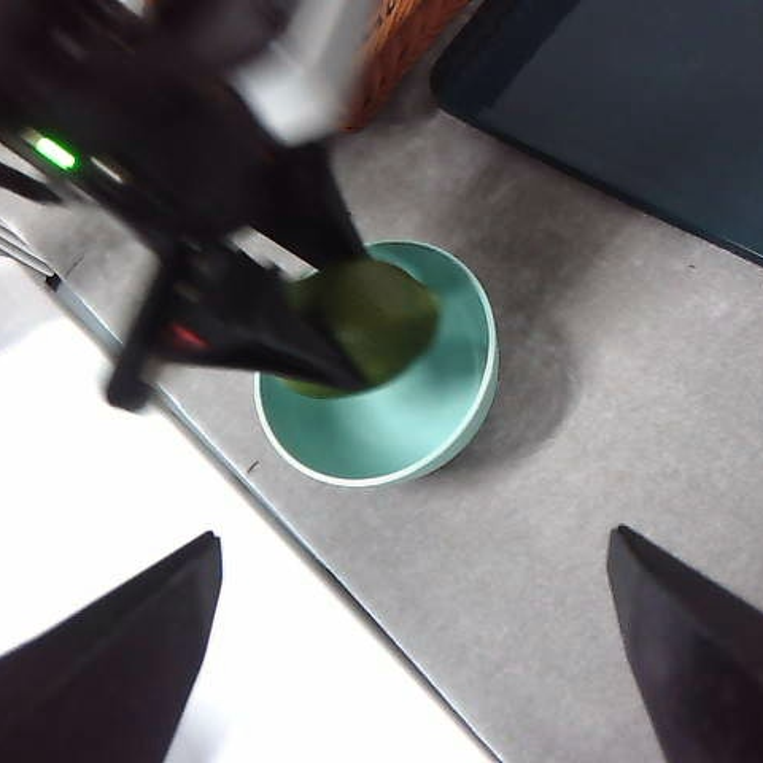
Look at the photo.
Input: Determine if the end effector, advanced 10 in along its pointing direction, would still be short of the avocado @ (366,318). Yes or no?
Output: no
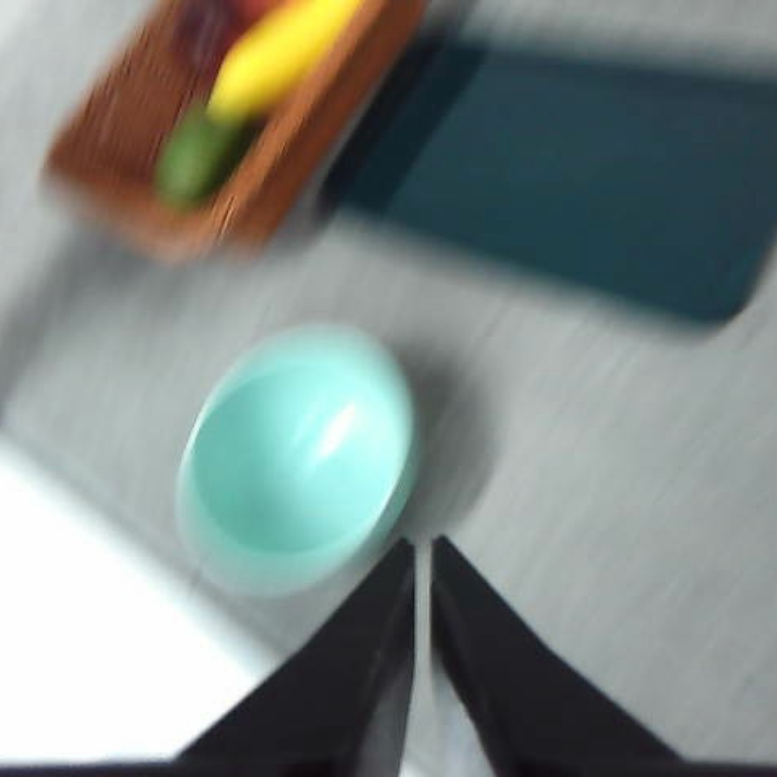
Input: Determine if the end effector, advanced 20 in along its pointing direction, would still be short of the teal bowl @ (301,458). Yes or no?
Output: no
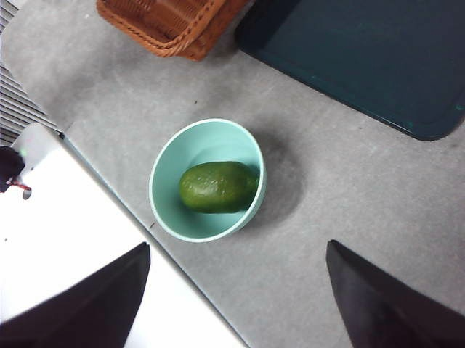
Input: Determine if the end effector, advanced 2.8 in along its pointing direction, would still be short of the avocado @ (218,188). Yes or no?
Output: yes
